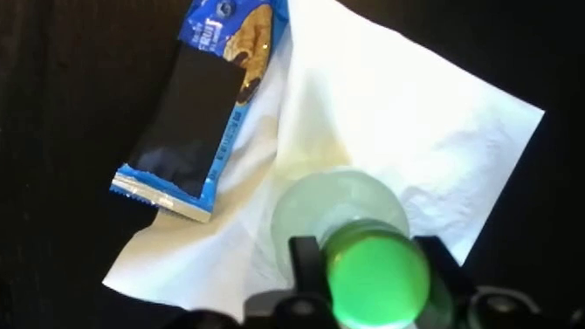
> am i right that the green cap at pixel [379, 284] is further from camera than the blue snack wrapper at pixel [223, 60]
Answer yes or no.
no
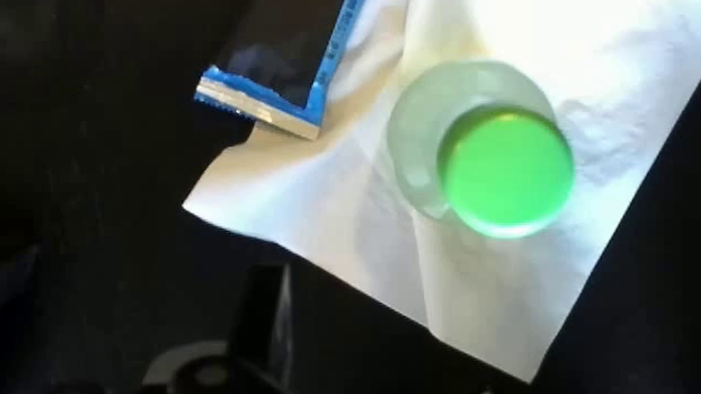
> am i right that point [321, 309] is further from camera than point [176, 383]
Answer yes or no.
yes
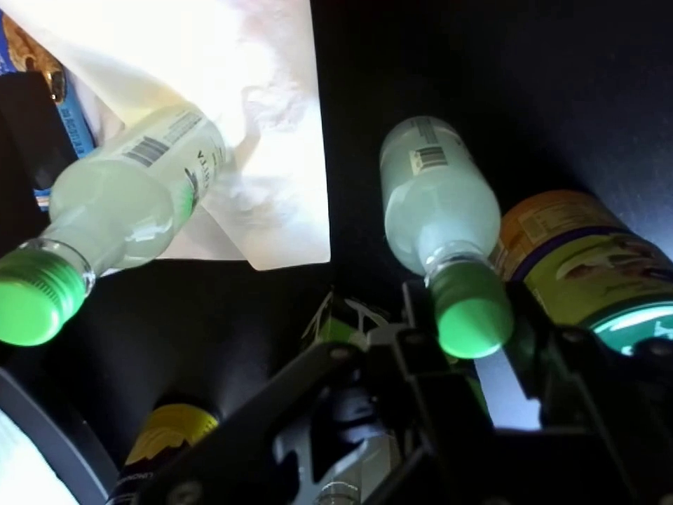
> am i right that the green-lidded canister at pixel [596, 274] is further from camera than point [505, 375]
Answer yes or no.
no
